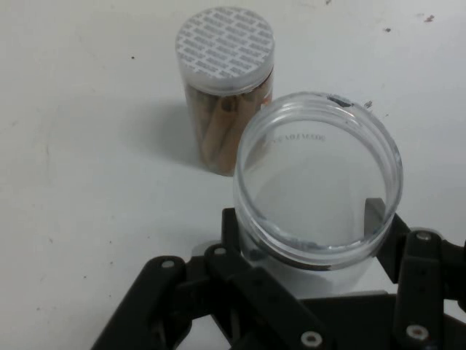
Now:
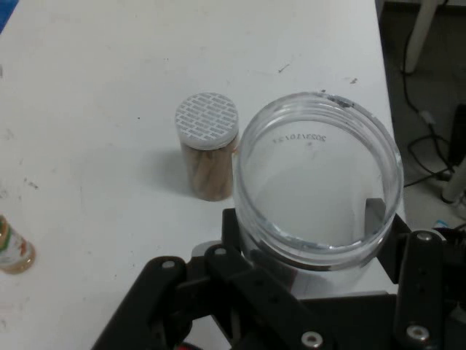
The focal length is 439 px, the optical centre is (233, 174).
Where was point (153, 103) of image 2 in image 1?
[154, 40]
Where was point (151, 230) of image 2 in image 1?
[139, 213]
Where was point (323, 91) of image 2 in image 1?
[388, 31]
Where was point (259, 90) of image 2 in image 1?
[298, 26]
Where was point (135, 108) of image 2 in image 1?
[130, 45]
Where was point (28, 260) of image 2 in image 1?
out of view
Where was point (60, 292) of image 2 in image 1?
[5, 296]
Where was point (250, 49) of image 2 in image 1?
out of view
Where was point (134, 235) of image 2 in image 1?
[116, 218]
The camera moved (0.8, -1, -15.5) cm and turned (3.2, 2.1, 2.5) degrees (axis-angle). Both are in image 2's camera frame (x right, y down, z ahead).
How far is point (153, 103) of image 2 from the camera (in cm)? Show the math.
Same point in image 1: (154, 40)
Lens distortion: small
Corrected for the turn = (154, 40) rotated by (-3.2, -2.1, -2.5) degrees = (133, 69)
Shift in y = 69 - 103 = -34 px
Pixels from centre = 69 - 174 = -105 px
Depth = (focal length * move down - pixels from centre * move ahead) / shift = (439 * (-1) - (-105) * (-15.5)) / (-34) = (-439 - 1627.5) / (-34) = -2066.5 / (-34) = 60.8 cm
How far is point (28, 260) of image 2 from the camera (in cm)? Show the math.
Same point in image 1: out of view, so can't triangulate
Depth by eye ≈ 48.5 cm
